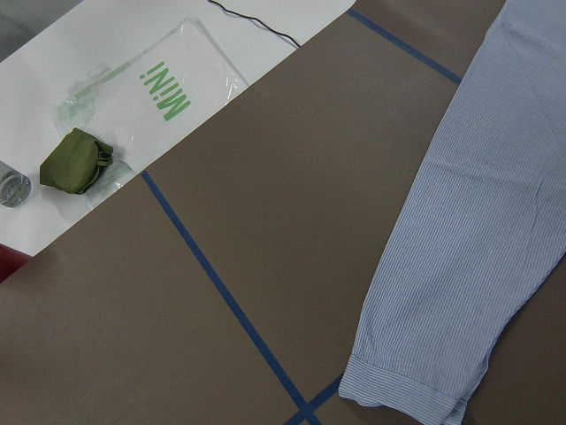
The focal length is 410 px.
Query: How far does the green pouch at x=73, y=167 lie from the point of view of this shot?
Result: Roughly 29.3 inches
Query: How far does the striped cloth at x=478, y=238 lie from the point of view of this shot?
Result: Roughly 17.4 inches
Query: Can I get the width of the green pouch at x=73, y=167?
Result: Roughly 4.4 inches
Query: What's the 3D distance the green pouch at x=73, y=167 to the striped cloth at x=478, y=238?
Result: Roughly 26.4 inches
